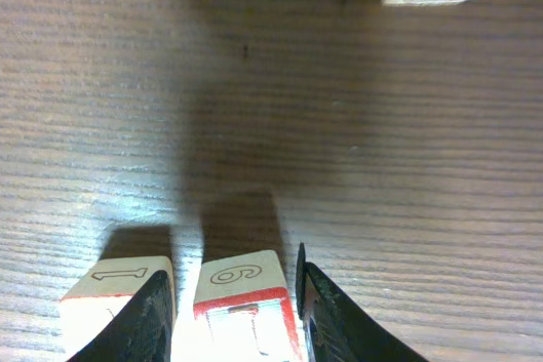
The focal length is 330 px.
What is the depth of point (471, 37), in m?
0.12
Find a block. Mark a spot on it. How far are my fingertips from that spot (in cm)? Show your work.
Where the fingertips would meet: at (227, 298), depth: about 9.5 cm
Block: at (104, 289), depth: about 10.5 cm
Ahead = object depth - fingertip depth = 10.5 - 9.5 = 1.0 cm
Right of the fingertips: about -3.9 cm
Down from the fingertips: about 0.1 cm
Total distance = sqrt(ahead^2 + right^2 + down^2) = sqrt(1.0^2 + (-3.9)^2 + 0.1^2) = 4.0 cm
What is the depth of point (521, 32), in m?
0.12
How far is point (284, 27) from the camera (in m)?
0.12
